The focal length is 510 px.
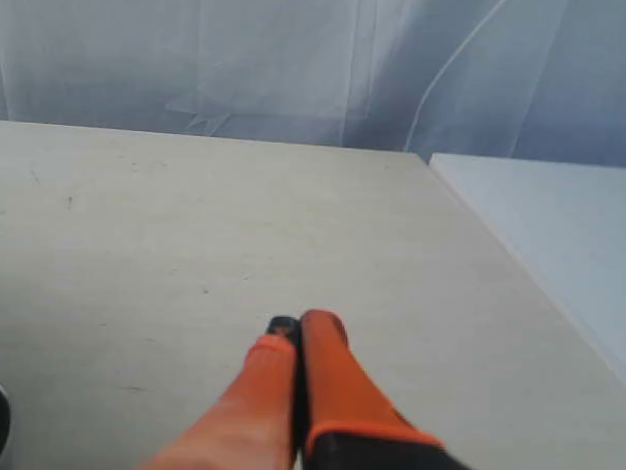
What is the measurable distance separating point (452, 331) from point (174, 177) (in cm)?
33.3

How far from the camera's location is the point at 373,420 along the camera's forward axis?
75mm

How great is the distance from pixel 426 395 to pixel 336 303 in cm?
10.3

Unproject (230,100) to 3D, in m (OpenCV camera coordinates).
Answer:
(-0.108, -0.176, 0.663)

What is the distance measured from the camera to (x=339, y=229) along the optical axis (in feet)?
1.725

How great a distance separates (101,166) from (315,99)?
0.284 meters

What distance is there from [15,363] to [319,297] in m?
0.221

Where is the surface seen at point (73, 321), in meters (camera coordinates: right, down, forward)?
(-0.170, 0.061, 0.366)

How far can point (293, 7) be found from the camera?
60.8 centimetres

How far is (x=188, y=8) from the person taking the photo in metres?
0.592

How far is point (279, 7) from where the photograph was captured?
0.605 meters

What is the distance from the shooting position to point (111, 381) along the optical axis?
331 millimetres

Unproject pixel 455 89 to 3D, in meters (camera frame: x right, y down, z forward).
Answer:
(0.193, -0.196, 0.690)

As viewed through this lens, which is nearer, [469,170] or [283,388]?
[283,388]

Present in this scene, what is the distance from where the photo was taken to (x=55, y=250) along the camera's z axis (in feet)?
1.400

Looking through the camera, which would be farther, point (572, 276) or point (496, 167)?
point (496, 167)

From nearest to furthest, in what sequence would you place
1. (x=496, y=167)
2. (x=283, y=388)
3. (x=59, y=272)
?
(x=283, y=388) < (x=59, y=272) < (x=496, y=167)

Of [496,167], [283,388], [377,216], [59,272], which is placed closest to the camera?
[283,388]

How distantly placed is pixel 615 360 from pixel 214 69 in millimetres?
524

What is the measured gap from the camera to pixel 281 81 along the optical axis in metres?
0.656

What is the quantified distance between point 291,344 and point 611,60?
763 millimetres

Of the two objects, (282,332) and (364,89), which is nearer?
(282,332)

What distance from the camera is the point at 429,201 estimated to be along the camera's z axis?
61.1 centimetres
